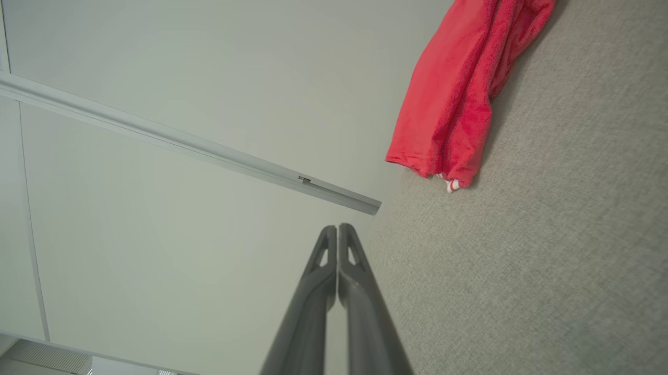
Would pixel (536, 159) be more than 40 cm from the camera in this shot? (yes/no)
No

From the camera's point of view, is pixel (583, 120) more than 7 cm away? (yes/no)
Yes

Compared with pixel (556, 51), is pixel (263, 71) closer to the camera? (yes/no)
No

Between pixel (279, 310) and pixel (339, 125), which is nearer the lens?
pixel (339, 125)

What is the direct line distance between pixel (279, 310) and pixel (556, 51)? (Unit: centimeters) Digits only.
97.8

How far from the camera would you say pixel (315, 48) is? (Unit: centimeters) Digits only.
59.4

